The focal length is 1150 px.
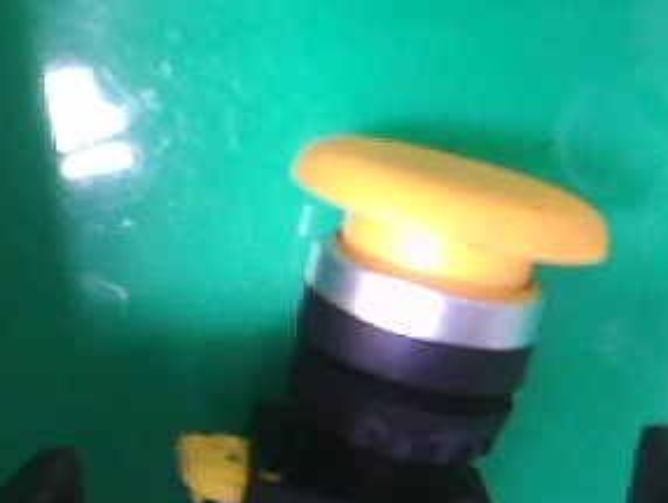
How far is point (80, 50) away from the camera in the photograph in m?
0.15

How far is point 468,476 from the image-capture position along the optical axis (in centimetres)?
13.9

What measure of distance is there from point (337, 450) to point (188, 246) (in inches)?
1.34

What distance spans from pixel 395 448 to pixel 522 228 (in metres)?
0.03

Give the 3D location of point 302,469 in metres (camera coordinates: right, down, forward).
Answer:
(-0.004, 0.026, 0.136)

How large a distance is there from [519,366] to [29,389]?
0.06m

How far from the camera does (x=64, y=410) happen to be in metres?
0.15

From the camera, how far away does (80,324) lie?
0.494ft

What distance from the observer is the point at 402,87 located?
15.2 centimetres

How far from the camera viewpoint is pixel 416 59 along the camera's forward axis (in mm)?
152

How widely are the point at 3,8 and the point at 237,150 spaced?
34mm

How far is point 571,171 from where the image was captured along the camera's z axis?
15.7cm

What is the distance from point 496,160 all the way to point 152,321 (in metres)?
0.05

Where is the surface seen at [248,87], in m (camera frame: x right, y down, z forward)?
(-0.011, -0.021, 0.149)

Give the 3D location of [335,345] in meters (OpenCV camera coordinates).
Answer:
(0.000, 0.011, 0.135)

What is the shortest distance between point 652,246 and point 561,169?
0.056 ft

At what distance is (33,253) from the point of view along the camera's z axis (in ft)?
0.49

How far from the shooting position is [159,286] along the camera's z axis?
151mm
